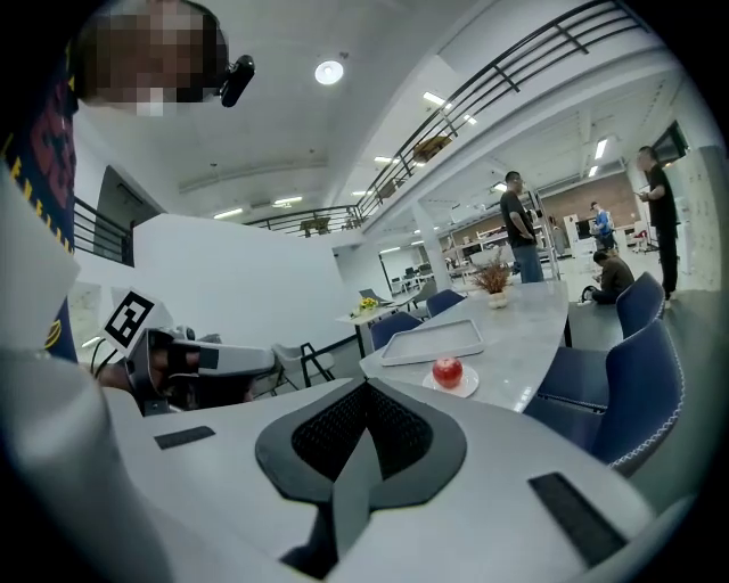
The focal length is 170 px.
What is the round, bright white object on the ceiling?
A ceiling light
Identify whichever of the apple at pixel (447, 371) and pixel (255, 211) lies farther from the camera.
pixel (255, 211)
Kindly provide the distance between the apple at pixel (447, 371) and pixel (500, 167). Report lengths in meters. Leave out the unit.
4.31
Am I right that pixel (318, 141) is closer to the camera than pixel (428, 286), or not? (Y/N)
N.
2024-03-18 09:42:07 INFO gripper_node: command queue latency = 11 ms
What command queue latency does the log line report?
The log line reports a command queue latency of 11 ms.
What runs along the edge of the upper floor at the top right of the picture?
A dark metal railing
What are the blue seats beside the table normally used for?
Sitting on
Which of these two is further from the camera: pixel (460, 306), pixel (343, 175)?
pixel (343, 175)
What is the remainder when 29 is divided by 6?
The remainder is 5.
